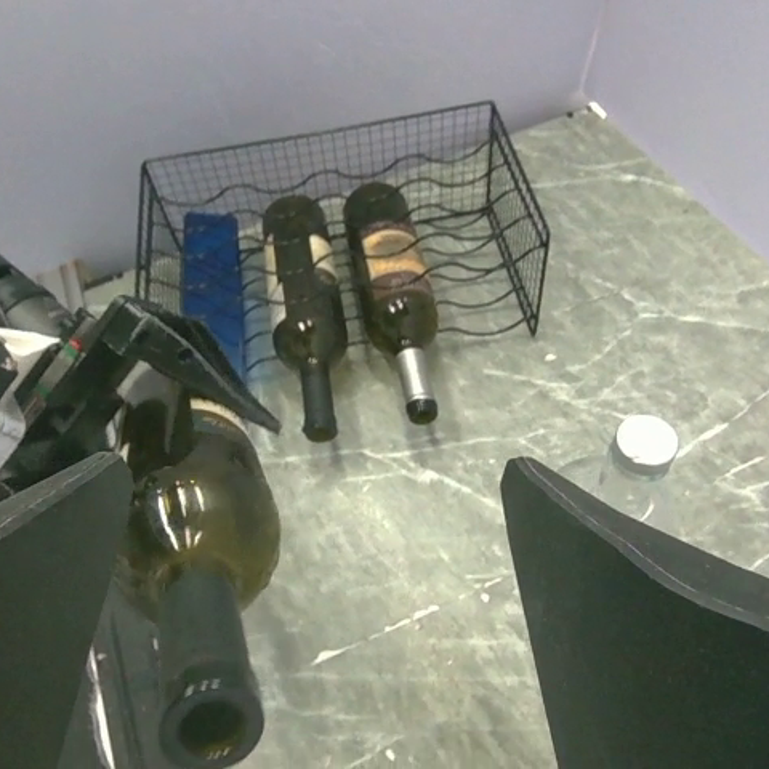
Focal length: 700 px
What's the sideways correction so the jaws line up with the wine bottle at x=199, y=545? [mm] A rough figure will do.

46mm to the left

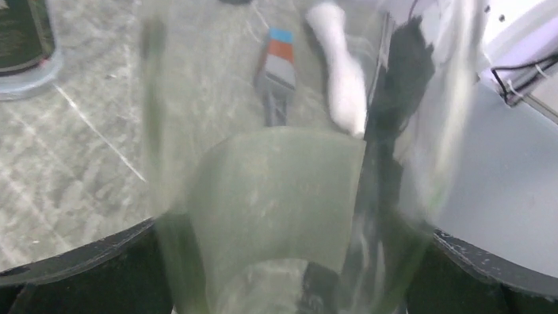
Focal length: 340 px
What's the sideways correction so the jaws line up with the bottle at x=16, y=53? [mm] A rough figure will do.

214mm to the left

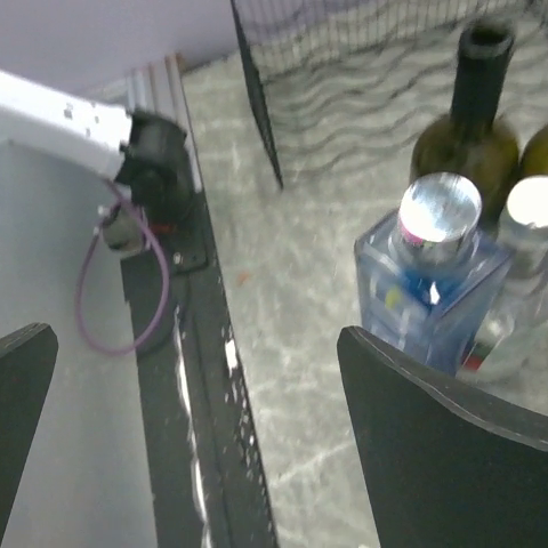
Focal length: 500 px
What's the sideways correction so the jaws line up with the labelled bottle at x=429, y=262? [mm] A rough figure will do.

108mm to the right

